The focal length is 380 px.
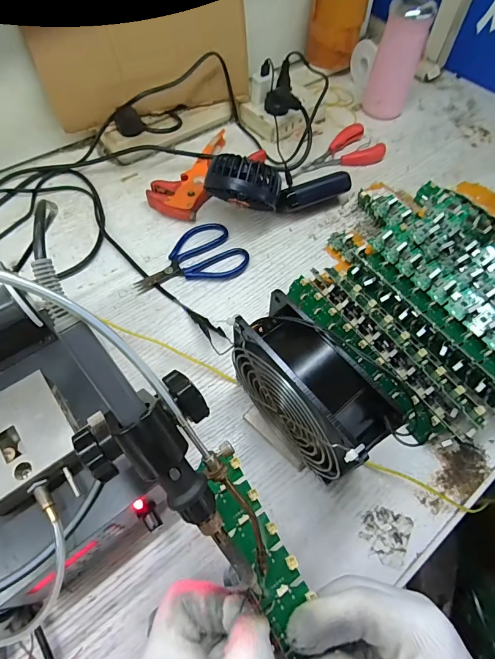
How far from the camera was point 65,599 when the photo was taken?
275 millimetres

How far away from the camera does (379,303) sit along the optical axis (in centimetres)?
37.1

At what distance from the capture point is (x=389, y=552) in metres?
0.294

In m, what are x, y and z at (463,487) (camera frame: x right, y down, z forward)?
(0.181, 0.133, 0.318)

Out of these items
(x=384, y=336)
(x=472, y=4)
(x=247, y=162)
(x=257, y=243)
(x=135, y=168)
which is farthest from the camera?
(x=472, y=4)

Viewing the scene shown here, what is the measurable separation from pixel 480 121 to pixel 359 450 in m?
0.603

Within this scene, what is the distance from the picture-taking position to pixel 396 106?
56.0 cm

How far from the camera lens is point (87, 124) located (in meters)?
0.487

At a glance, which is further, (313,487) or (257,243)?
(257,243)

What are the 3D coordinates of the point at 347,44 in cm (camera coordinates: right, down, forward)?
(15.8, -45.0, 58.4)

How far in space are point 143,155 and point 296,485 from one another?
1.504 ft

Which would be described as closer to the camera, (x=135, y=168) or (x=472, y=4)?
(x=135, y=168)

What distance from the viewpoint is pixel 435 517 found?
0.307 m

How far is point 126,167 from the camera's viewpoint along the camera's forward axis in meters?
0.511

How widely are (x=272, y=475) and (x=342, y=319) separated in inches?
6.32

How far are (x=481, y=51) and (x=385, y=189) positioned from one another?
331 millimetres

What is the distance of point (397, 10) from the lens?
47.6 centimetres

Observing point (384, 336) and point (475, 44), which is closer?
point (384, 336)

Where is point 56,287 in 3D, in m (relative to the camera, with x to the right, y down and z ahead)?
(-0.085, -0.019, 0.168)

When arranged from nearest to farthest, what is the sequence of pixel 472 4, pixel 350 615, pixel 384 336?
pixel 350 615, pixel 384 336, pixel 472 4

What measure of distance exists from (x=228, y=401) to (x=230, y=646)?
0.184 metres

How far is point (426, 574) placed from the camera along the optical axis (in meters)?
0.707

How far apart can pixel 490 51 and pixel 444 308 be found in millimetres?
505
